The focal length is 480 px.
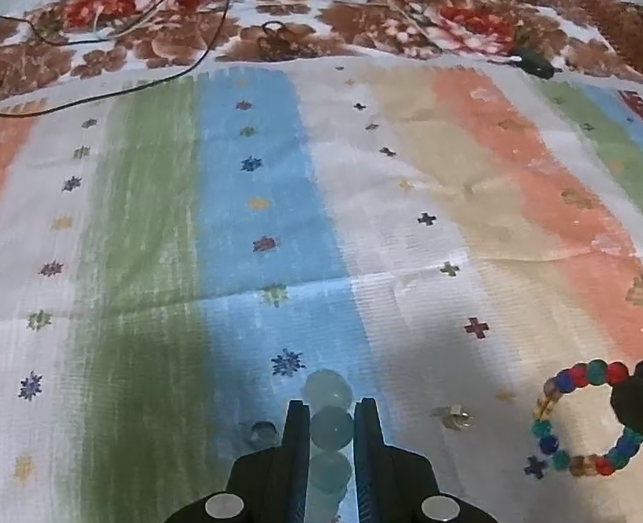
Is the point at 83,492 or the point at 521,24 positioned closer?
the point at 83,492

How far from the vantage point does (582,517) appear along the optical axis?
24.6 centimetres

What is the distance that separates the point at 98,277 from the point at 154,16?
1.922 ft

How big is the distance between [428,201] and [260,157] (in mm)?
177

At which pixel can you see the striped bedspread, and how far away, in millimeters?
[167,220], 420 millimeters

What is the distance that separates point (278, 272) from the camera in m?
0.38

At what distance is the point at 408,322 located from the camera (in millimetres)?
353

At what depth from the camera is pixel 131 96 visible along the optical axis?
575mm

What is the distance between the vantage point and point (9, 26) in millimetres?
695

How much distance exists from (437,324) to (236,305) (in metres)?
0.15

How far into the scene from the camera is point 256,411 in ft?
0.99

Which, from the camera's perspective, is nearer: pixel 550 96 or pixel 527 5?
pixel 550 96

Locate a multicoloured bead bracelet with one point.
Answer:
[585,419]

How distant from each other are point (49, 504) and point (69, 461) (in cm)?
3.2

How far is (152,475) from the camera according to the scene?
26.0 centimetres

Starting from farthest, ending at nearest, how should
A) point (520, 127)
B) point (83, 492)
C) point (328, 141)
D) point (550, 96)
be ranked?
1. point (550, 96)
2. point (520, 127)
3. point (328, 141)
4. point (83, 492)

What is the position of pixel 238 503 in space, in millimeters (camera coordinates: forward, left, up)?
(74, 14, -41)

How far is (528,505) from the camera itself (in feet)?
0.84

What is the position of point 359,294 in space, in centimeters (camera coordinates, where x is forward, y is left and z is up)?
(37.0, -3.0, -2.5)
